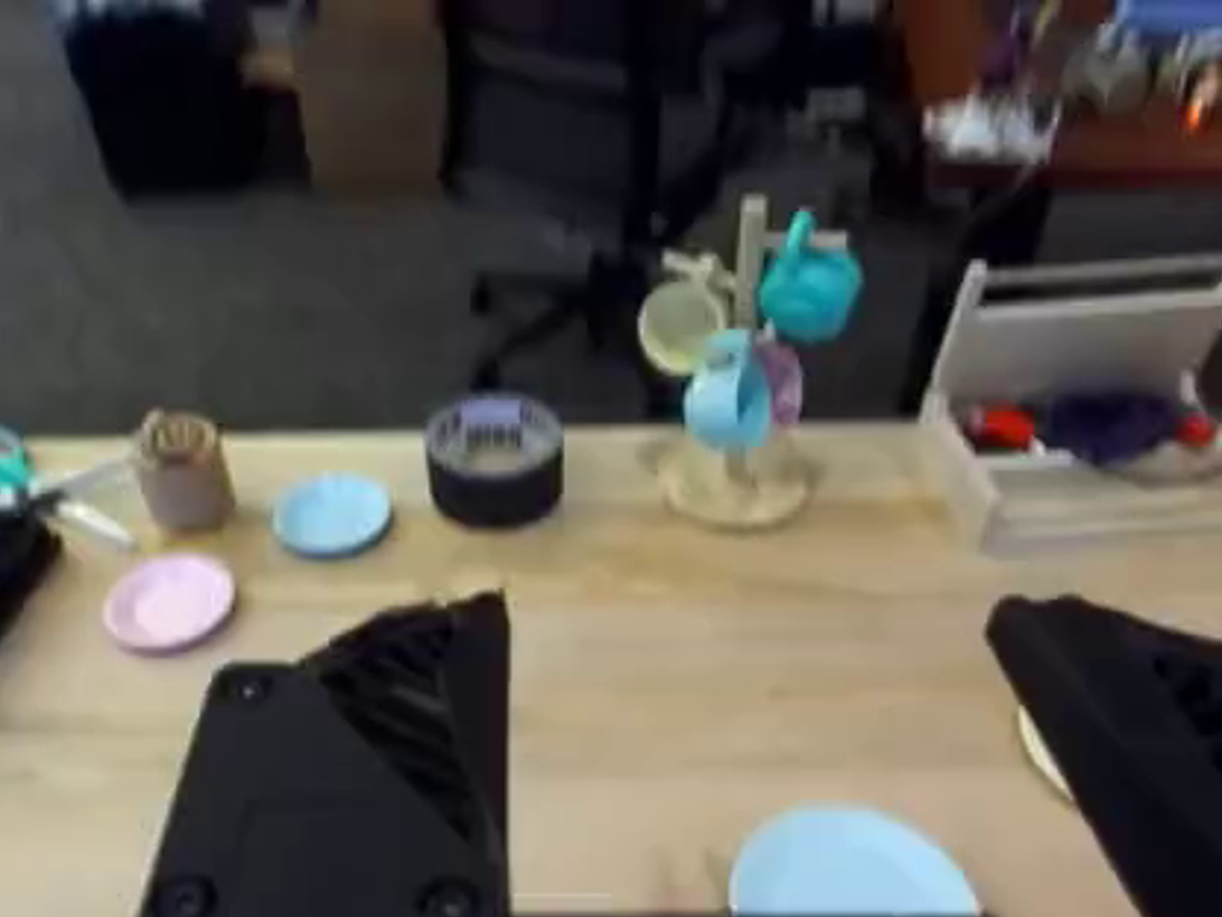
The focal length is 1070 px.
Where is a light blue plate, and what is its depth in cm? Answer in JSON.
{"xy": [330, 518], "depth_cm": 73.3}
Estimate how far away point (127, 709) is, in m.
0.615
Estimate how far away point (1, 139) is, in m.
3.809
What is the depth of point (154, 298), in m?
2.859
